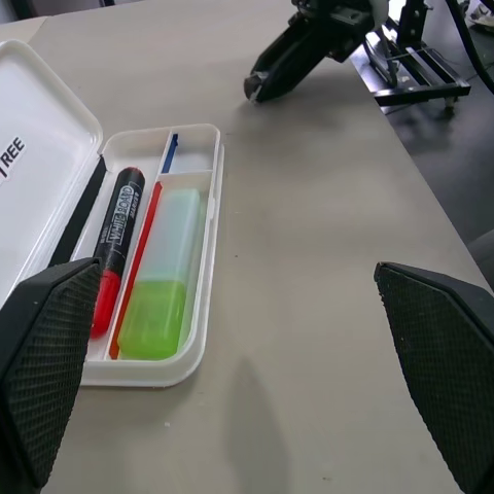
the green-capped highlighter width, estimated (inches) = 1
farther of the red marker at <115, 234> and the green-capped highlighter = red marker
